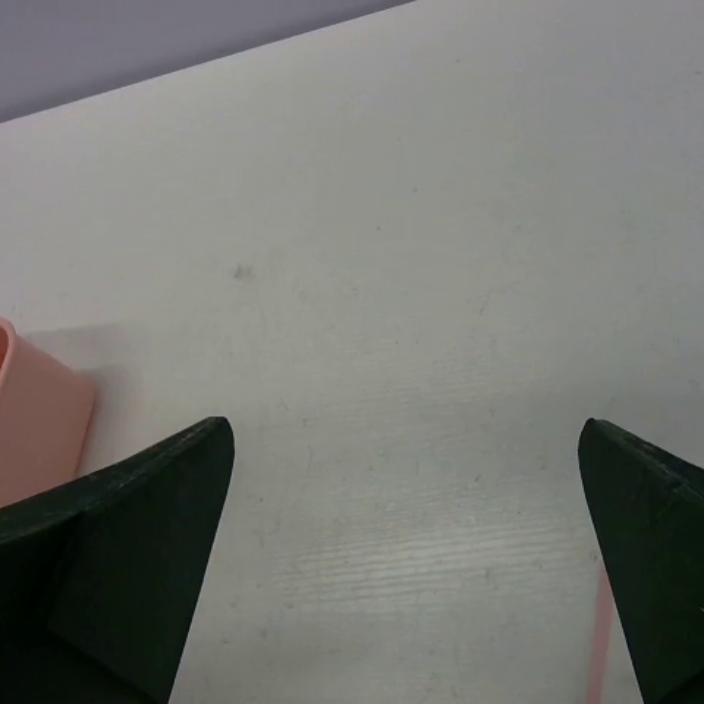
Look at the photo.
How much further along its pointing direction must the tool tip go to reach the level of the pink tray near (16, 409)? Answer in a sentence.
The fingertips would draw level with the pink tray near (16, 409) after a forward move of 4.5 inches.
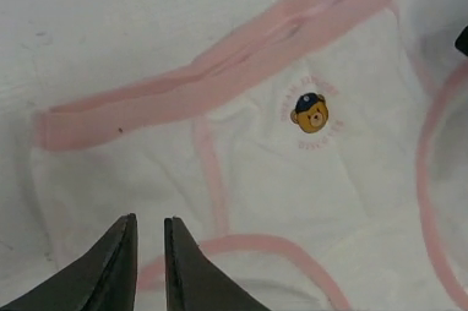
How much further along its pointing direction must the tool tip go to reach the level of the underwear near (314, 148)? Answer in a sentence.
The fingertips would draw level with the underwear near (314, 148) after a forward move of 3.8 inches.
